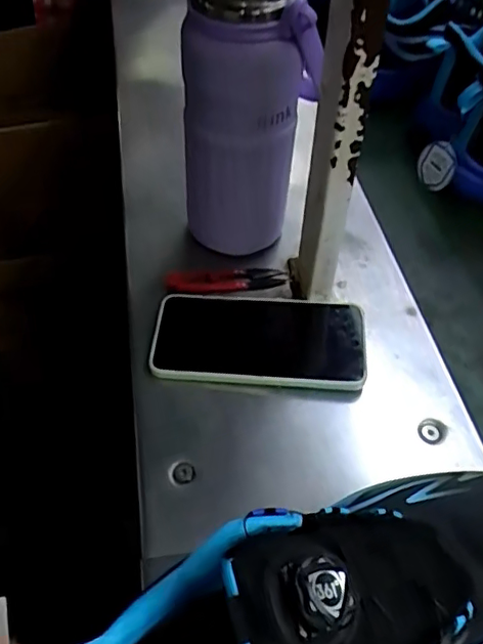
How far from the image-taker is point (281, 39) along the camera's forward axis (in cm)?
37.2

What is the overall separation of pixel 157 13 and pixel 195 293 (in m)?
0.553

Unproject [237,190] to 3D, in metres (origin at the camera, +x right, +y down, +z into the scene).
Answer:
(-0.003, -0.104, 0.465)

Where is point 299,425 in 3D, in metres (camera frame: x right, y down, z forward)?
(0.041, 0.073, 0.420)

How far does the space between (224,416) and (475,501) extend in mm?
173

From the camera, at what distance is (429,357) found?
45.5 cm

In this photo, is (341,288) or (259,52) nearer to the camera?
(259,52)

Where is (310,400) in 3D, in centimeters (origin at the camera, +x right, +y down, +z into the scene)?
(5.0, 5.8, 43.3)

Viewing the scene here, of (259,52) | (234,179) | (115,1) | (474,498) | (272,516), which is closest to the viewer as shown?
(272,516)

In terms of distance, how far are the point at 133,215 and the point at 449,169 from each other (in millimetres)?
325

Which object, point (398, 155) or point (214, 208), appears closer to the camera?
point (214, 208)

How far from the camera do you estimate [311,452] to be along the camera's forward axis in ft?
1.325

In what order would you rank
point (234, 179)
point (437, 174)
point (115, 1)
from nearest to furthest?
point (234, 179) < point (437, 174) < point (115, 1)

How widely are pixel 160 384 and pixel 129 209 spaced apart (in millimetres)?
232

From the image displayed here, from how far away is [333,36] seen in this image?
13.75 inches

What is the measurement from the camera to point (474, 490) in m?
0.336

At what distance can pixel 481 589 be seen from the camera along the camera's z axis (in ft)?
0.922

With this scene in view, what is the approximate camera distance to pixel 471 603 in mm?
272

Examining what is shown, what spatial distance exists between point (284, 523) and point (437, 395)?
21.2cm

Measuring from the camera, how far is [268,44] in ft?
1.234

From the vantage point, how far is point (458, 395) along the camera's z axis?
1.432 feet

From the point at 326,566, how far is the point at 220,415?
0.202m

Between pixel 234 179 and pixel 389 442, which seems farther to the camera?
pixel 234 179
